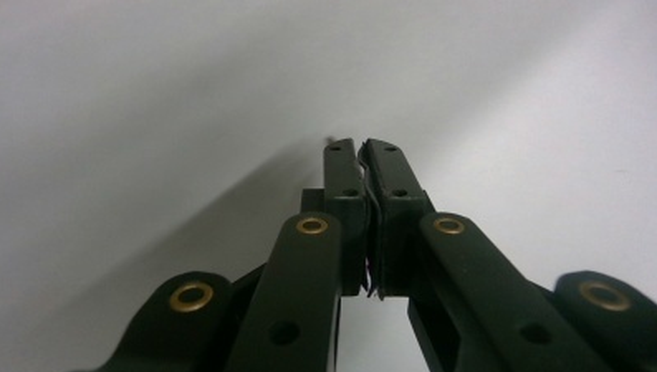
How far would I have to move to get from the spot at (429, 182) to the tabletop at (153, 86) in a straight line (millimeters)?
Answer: 105 mm
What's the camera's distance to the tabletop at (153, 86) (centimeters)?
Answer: 12.2 cm
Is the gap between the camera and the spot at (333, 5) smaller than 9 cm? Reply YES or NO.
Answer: NO
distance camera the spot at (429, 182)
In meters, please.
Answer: 0.139 m
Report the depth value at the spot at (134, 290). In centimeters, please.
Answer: 10.8 cm
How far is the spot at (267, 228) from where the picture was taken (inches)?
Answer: 4.8 in
